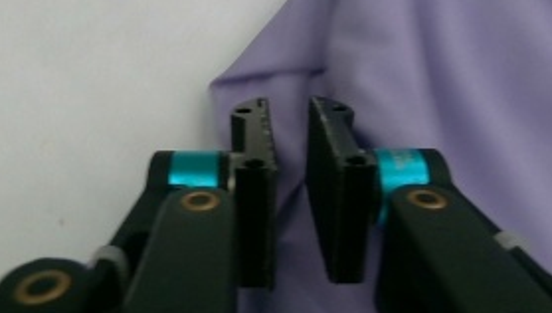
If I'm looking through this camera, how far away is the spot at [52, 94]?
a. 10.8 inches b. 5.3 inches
b. 5.3 inches

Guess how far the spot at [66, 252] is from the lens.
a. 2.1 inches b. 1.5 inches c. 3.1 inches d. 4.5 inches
d. 4.5 inches

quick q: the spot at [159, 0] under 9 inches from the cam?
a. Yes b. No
a. Yes

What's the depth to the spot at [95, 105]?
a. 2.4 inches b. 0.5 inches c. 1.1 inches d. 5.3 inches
d. 5.3 inches

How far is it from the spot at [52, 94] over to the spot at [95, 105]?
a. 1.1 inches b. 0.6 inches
b. 0.6 inches

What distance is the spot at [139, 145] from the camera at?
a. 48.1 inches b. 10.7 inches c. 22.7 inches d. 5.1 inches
d. 5.1 inches

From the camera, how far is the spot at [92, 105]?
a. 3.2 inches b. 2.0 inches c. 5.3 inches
c. 5.3 inches

